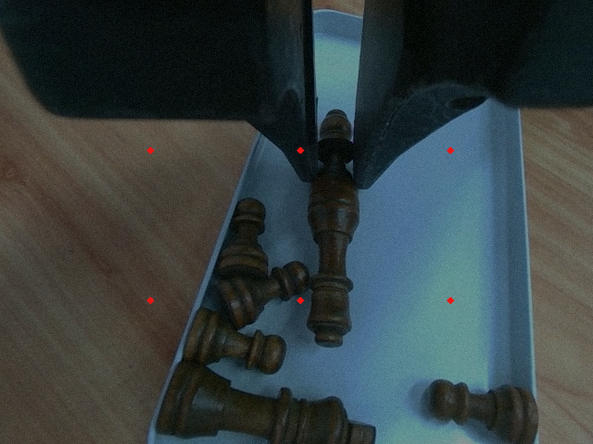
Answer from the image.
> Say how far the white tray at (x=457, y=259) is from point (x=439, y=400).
51mm
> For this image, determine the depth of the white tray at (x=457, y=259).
139mm
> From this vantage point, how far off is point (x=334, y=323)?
109mm
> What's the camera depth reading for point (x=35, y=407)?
111mm
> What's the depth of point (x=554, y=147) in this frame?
168mm
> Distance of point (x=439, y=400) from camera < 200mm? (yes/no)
Yes
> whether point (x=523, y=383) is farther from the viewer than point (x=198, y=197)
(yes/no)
No
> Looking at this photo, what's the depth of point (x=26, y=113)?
158mm
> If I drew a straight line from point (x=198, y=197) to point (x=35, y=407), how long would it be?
77mm
